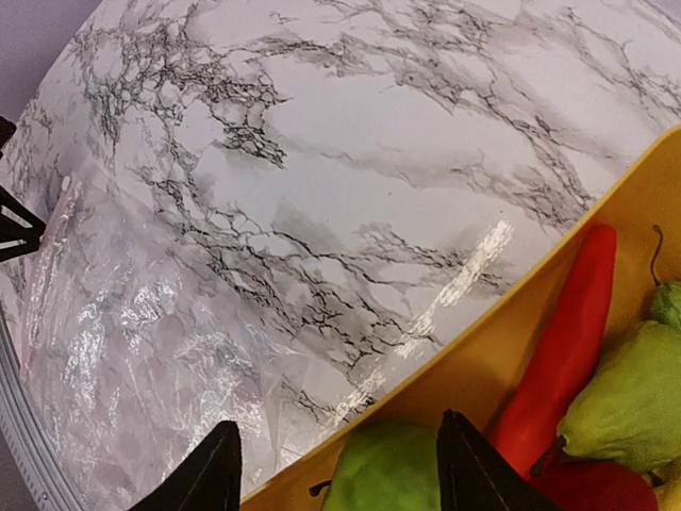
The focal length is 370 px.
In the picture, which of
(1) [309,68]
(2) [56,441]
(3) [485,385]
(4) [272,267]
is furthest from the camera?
(2) [56,441]

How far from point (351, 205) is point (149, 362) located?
0.645 ft

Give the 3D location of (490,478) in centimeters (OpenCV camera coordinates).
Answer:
(3.3, 4.8, 6.2)

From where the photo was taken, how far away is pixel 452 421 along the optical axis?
0.090 metres

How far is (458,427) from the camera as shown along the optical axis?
3.39 inches

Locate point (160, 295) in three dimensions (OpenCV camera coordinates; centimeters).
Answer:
(-13.4, 3.3, 26.4)

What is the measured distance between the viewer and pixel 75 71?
40.3cm

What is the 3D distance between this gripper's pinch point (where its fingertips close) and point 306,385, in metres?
0.128

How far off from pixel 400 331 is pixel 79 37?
647 millimetres

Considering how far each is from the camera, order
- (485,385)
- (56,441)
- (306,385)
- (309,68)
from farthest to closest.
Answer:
(56,441) > (309,68) > (306,385) > (485,385)

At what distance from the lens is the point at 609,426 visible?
0.102 m

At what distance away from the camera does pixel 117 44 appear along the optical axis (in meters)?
0.373

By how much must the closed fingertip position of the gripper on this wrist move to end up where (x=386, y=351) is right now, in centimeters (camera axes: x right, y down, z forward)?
(3.1, 0.6, 11.2)

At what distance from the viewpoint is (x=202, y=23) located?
318 millimetres

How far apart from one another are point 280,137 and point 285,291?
11.0cm

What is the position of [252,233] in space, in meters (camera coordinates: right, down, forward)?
(-0.054, -0.013, 0.248)

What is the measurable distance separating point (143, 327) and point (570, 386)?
11.44 inches

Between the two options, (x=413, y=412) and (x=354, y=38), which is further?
(x=354, y=38)

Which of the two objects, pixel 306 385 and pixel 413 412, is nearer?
pixel 413 412

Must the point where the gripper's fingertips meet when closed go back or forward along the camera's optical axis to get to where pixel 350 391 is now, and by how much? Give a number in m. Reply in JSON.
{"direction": "forward", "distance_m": 0.114}

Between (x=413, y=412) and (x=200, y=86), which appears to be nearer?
(x=413, y=412)

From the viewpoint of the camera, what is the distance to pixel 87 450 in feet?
0.874

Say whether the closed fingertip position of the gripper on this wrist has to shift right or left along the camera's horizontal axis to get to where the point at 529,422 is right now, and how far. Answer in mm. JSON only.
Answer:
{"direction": "right", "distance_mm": 89}

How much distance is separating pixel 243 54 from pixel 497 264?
26.8 centimetres

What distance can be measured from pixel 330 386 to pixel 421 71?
0.717ft

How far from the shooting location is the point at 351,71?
0.248 metres

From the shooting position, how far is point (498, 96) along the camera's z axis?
8.33 inches
